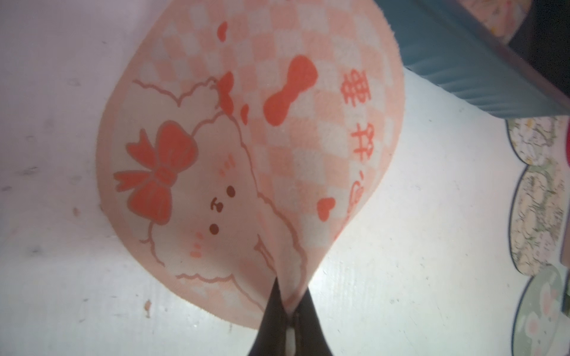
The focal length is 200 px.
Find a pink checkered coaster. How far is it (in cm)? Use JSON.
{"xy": [295, 56], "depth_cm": 8.0}
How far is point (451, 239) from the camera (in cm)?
23.5
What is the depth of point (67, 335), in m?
0.109
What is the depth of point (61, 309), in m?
0.108
